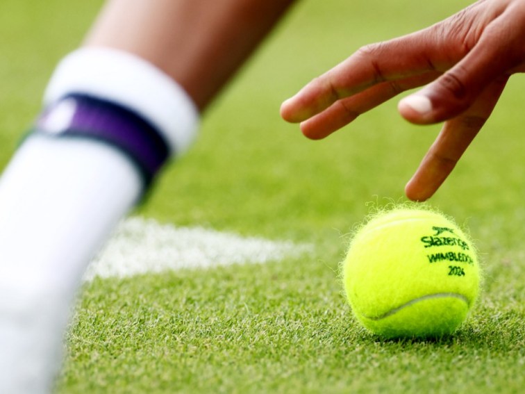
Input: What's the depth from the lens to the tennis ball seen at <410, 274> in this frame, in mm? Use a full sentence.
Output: Seen from the camera, the tennis ball seen at <410, 274> lies at a depth of 554 mm.
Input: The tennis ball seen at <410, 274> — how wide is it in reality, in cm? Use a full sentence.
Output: A grasp on the tennis ball seen at <410, 274> requires a jaw opening of about 6.7 cm.
